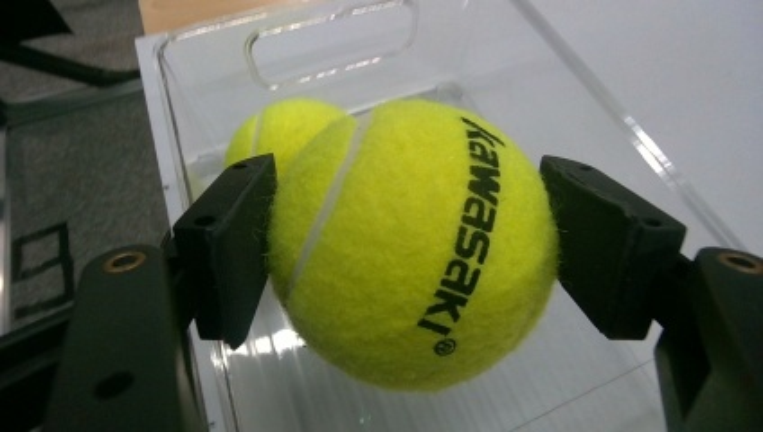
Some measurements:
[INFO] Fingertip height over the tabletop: 4 inches.
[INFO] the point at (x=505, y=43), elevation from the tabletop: 0 inches.
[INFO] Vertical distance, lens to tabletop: 7 inches.
